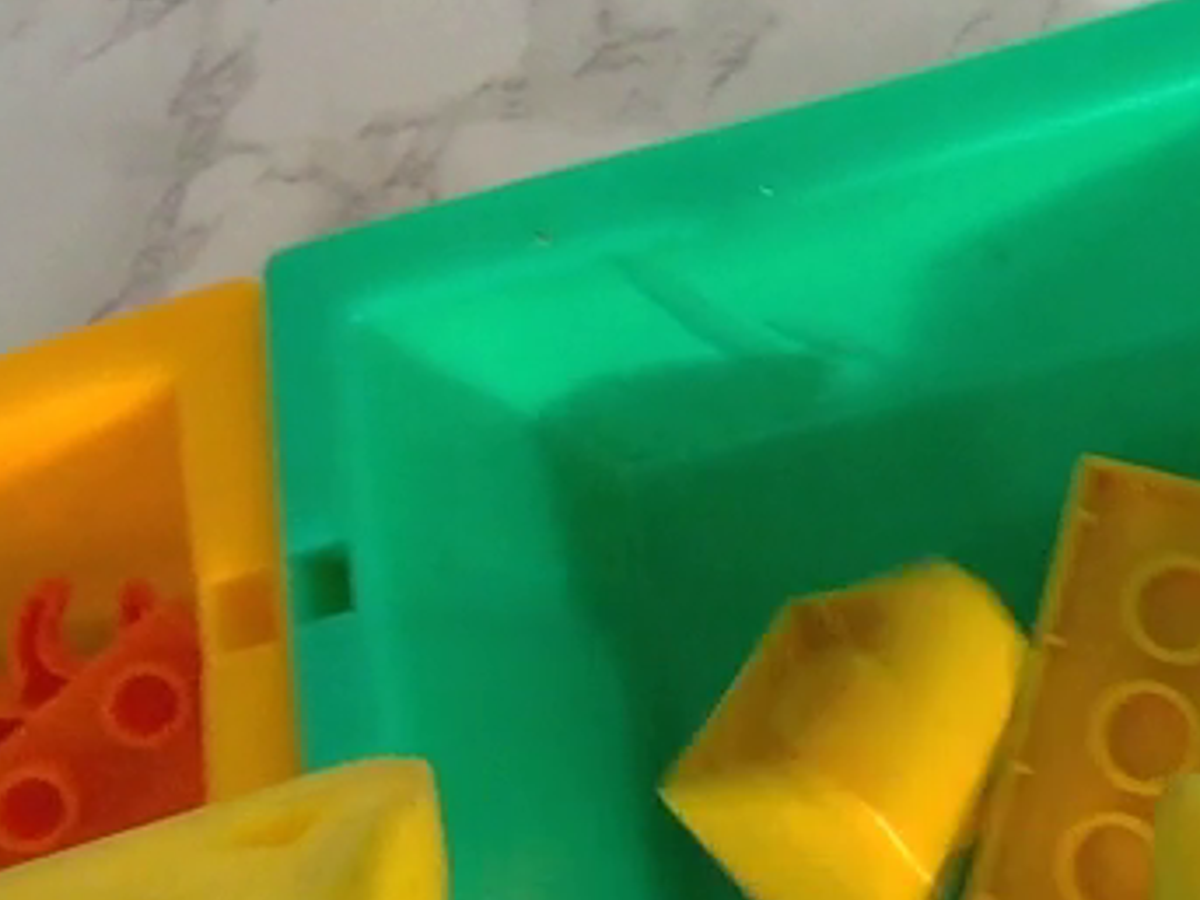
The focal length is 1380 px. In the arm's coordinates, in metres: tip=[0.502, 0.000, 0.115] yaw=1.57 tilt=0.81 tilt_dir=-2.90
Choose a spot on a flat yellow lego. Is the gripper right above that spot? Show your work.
Flat yellow lego: at (1159, 719)
Going straight down, the gripper lands at: (919, 832)
Offset right in the picture ≈ 0.024 m
Offset up in the picture ≈ 0.012 m
Picture right, in the arm's axes = (cos(yaw), sin(yaw)) = (cos(1.57), sin(1.57)) = (0.001, 1.000)
Picture up, in the arm's axes = (-sin(yaw), cos(yaw)) = (-1.000, 0.001)
Move = offset right × picture right + offset up × picture up = 0.024 × (0.001, 1.000) + 0.012 × (-1.000, 0.001) = (-0.012, 0.024) m
New position = tip + move = (0.502, 0.000) + (-0.012, 0.024) = (0.490, 0.024) m
Length of the move = √((-0.012)² + 0.024²) = 0.027 m
Lined up (within 0.02 m)? 0.027 ≥ 0.02, so no
